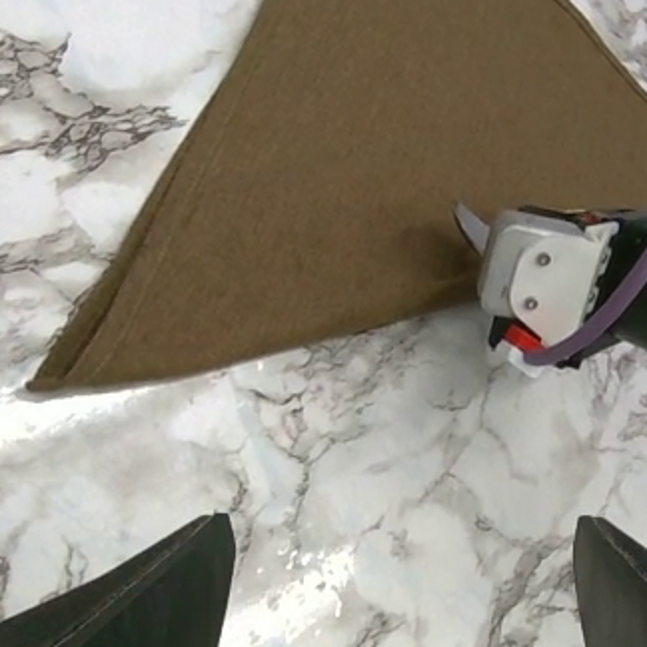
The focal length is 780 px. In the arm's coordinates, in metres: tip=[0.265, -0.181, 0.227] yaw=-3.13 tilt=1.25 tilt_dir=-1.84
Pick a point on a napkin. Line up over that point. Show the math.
Napkin: at (404, 80)
Going straight down, the gripper lands at: (83, 595)
Error right in the image ≈ 0.146 m
Error up in the image ≈ 0.309 m
Image right, in the arm's axes = (cos(yaw), sin(yaw)) = (cos(-3.13), sin(-3.13)) = (-1.000, -0.012)
Image up, in the arm's axes = (-sin(yaw), cos(yaw)) = (0.012, -1.000)
Move = error right × image right + error up × image up = 0.146 × (-1.000, -0.012) + 0.309 × (0.012, -1.000) = (-0.142, -0.311) m
Goal = tip + move = (0.265, -0.181) + (-0.142, -0.311) = (0.123, -0.492) m
Length of the move = √((-0.142)² + (-0.311)²) = 0.342 m
Lined up before the move (within 0.02 m)? 0.342 ≥ 0.02, so no
